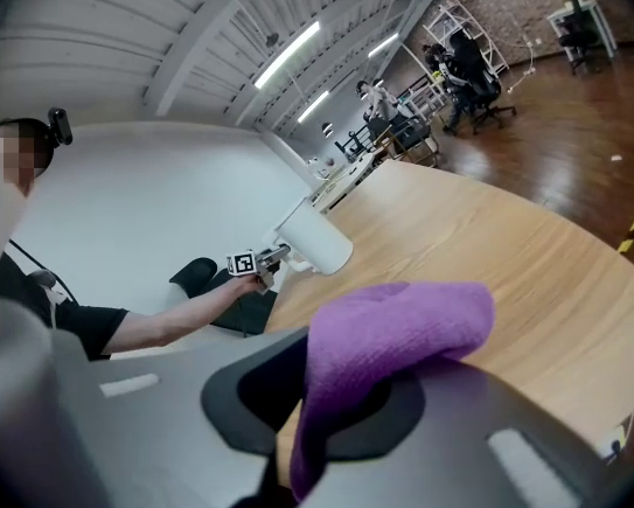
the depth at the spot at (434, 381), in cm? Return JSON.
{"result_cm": 5.2}
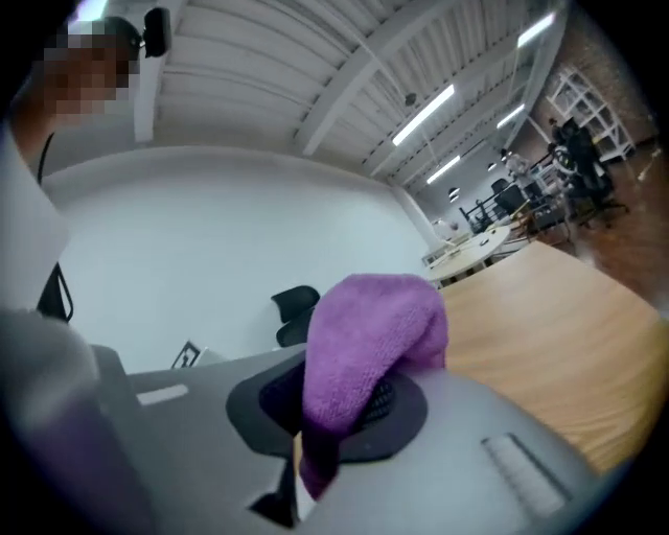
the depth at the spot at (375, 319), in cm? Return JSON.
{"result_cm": 6.8}
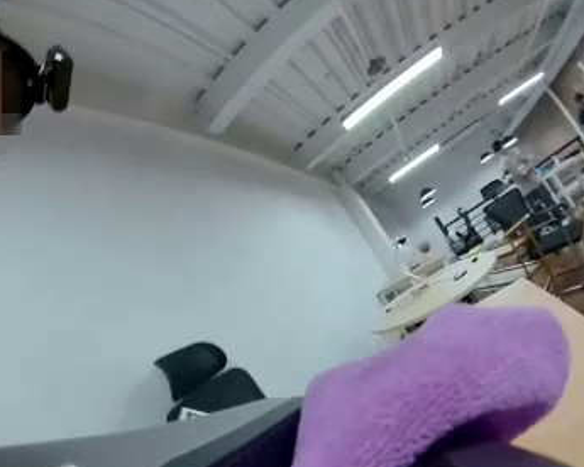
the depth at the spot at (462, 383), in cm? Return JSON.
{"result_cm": 5.0}
